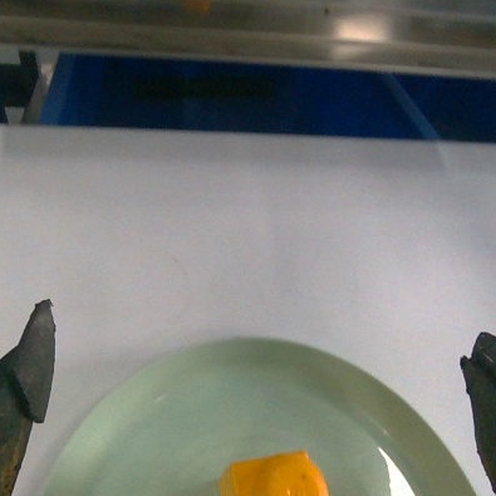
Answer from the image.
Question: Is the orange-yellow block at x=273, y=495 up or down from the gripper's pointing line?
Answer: down

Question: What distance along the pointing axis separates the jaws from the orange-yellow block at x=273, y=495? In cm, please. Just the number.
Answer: 2.4

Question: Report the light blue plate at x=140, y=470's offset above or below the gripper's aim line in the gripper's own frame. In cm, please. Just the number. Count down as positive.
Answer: 11.9

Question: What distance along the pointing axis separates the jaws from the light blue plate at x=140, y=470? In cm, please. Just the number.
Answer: 6.0

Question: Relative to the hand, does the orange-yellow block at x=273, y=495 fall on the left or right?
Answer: right

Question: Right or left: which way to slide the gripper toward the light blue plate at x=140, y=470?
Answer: left

